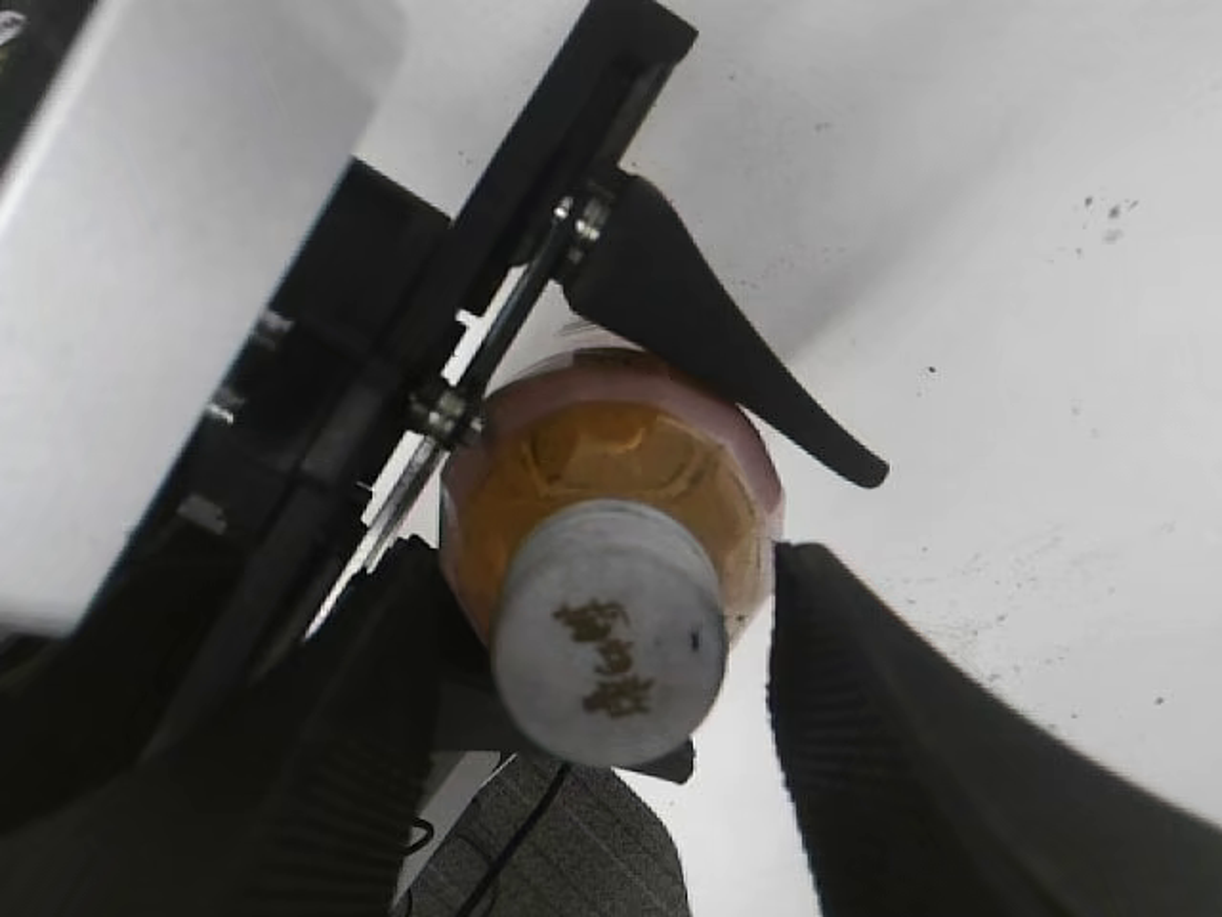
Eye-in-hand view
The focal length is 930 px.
[request] How wide is the grey-white cap where the fingers would close on it in centimetres? Number only.
[reply] 2.8
